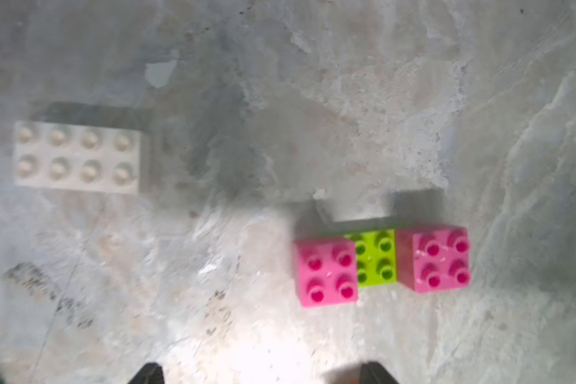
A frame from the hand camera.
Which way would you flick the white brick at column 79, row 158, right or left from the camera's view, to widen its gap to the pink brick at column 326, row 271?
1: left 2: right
1

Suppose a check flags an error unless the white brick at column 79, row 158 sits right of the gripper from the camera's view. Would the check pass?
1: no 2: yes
1

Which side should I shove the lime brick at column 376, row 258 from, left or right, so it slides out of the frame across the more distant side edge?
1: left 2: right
2

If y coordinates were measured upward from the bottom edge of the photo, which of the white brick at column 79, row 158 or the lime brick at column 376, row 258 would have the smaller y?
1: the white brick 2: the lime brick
2

